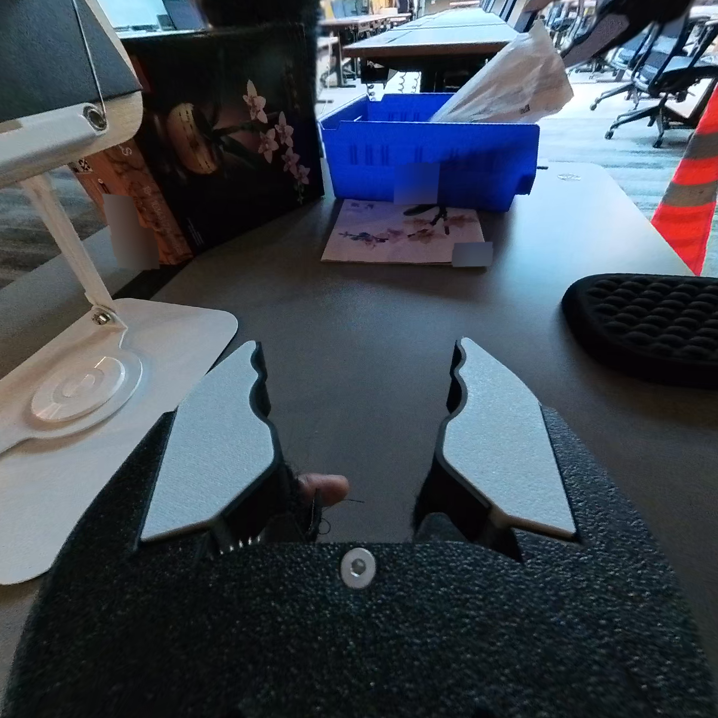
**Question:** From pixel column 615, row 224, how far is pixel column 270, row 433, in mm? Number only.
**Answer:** 511

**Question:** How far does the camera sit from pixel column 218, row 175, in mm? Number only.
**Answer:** 361

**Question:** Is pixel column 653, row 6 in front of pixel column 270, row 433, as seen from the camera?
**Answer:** nope

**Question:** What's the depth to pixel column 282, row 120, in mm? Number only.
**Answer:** 388

